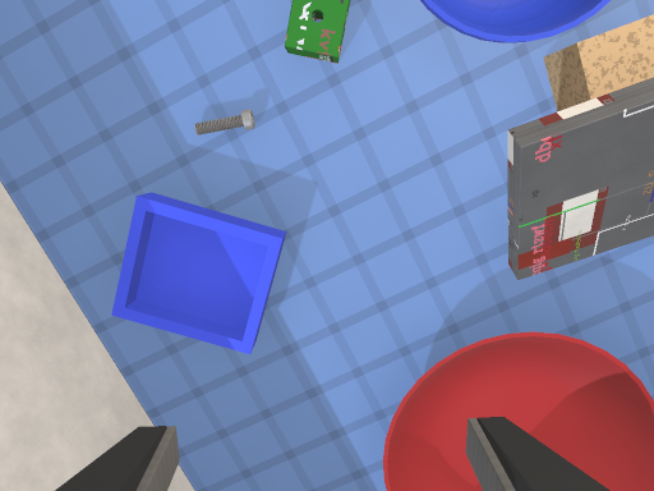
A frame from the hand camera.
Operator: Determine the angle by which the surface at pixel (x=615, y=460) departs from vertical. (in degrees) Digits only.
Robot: 53
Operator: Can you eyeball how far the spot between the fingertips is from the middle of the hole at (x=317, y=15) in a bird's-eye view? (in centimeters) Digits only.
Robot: 14
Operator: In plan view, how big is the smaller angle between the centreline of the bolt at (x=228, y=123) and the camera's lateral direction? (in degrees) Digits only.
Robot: 10
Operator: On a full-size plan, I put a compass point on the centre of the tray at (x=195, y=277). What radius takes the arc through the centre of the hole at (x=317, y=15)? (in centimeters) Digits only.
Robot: 18
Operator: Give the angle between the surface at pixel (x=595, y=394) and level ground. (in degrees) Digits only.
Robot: 32
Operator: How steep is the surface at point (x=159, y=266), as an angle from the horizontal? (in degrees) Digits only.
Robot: 0
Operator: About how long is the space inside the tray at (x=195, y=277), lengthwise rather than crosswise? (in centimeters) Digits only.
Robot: 8
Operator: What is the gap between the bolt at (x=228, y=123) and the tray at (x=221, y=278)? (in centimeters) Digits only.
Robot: 5
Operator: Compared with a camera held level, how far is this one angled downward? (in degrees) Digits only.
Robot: 78
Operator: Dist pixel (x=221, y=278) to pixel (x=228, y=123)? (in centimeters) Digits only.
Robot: 10
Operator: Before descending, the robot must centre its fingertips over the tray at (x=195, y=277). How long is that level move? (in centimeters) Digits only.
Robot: 9
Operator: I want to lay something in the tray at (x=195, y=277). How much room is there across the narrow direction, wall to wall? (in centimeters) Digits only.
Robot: 7
